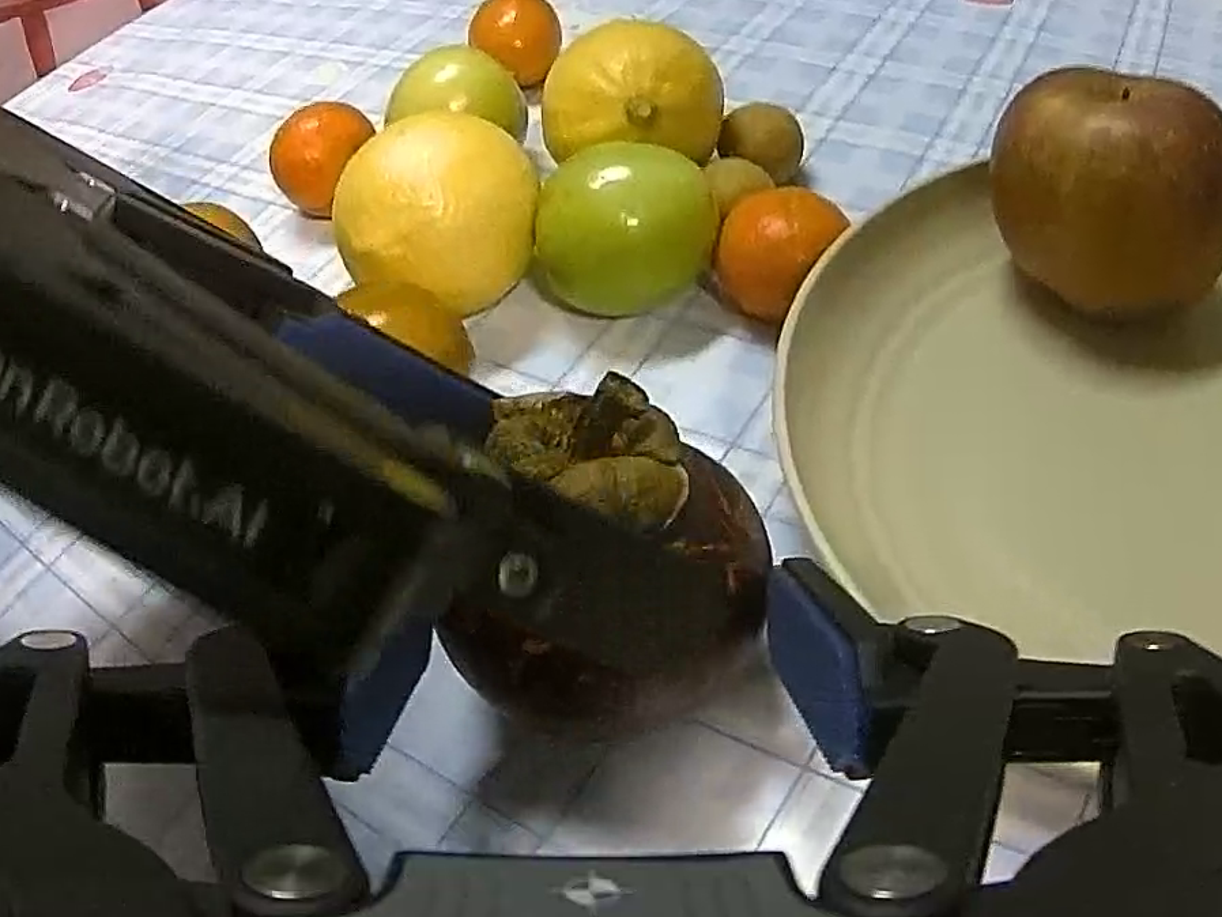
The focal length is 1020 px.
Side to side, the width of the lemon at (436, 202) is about 5.3cm.
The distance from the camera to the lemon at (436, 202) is 25.3cm.
